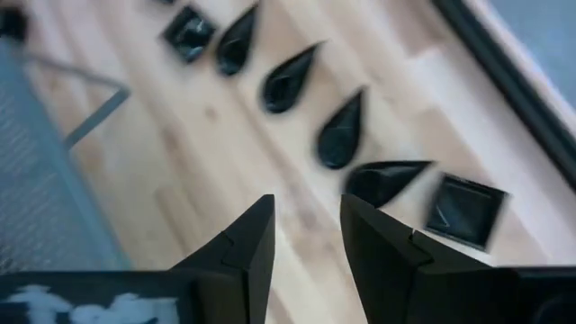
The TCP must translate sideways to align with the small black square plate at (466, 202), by 168 millimeters to the right.
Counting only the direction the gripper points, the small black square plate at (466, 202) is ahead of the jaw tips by 160 millimeters.
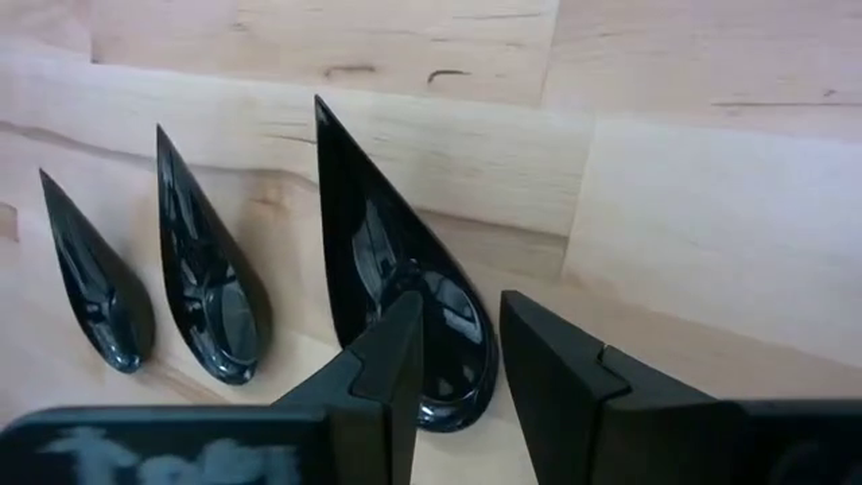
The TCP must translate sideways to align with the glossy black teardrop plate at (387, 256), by 22 millimeters to the left.
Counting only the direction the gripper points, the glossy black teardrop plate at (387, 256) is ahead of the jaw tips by 14 millimeters.
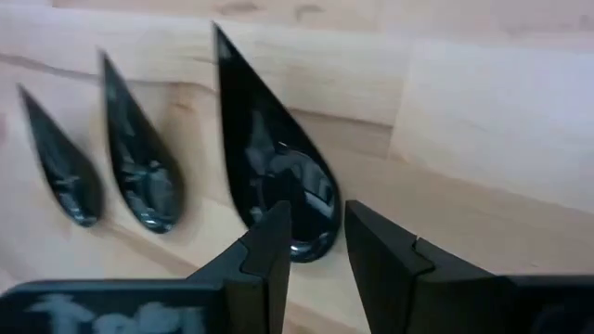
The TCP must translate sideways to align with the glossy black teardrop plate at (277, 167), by 18 millimeters to the left.
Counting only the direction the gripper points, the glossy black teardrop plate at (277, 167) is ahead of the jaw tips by 17 millimeters.
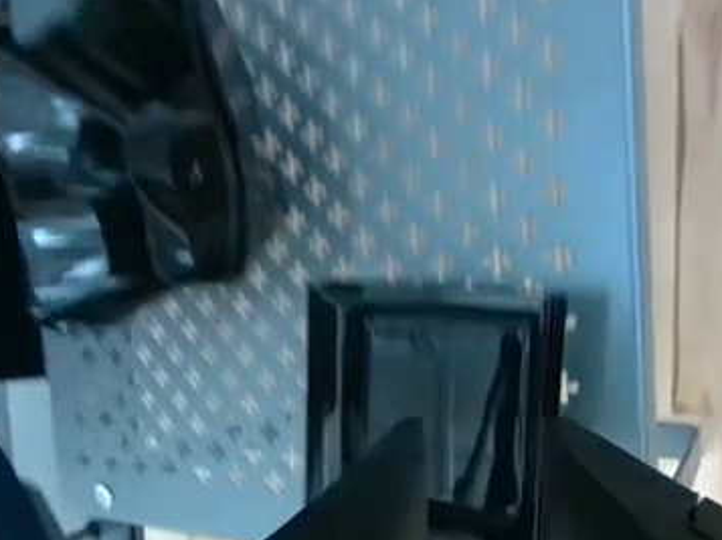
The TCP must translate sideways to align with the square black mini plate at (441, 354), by 9 millimeters to the left.
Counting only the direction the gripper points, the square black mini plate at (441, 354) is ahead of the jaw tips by 59 millimeters.
